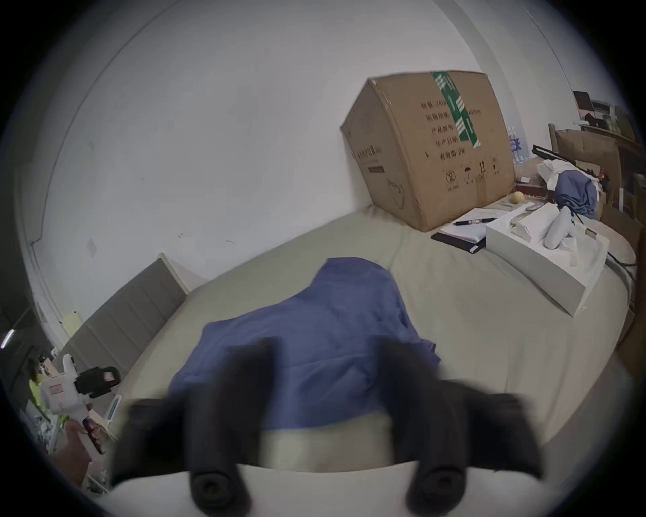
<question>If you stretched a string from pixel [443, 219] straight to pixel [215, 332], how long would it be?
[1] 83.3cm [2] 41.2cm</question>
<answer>[1]</answer>
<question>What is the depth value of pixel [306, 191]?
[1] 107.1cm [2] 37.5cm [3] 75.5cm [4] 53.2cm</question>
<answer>[1]</answer>
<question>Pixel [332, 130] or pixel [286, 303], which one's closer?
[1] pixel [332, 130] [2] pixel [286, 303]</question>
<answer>[2]</answer>
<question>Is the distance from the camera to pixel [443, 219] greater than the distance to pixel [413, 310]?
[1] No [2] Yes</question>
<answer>[2]</answer>
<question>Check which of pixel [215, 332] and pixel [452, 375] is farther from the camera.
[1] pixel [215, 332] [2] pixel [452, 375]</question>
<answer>[1]</answer>
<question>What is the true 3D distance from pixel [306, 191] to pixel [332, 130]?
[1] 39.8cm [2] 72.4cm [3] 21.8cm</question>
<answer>[1]</answer>
